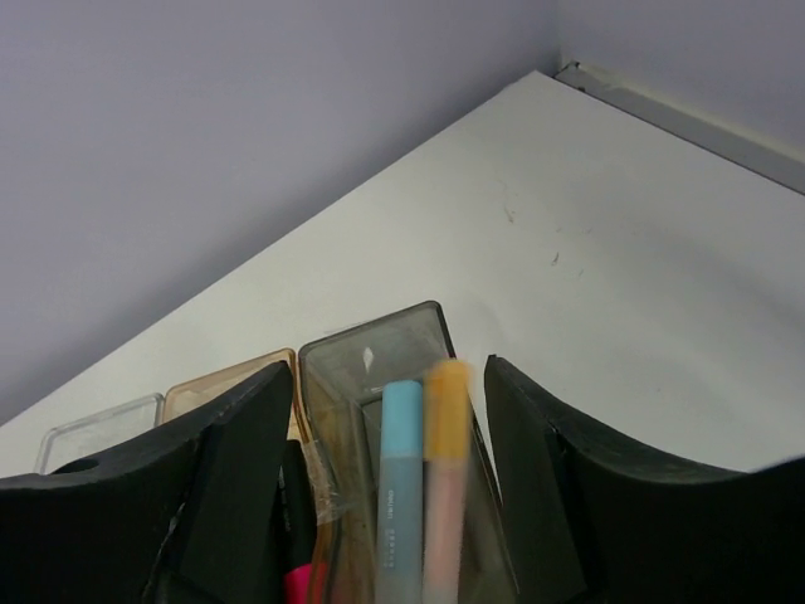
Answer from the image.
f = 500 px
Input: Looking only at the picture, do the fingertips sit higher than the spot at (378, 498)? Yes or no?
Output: Yes
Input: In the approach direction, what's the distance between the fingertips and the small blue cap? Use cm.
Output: 3.6
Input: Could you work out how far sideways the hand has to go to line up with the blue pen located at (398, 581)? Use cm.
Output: right: 0.2
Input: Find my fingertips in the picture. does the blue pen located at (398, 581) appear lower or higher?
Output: Lower
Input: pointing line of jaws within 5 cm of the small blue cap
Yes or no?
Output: No
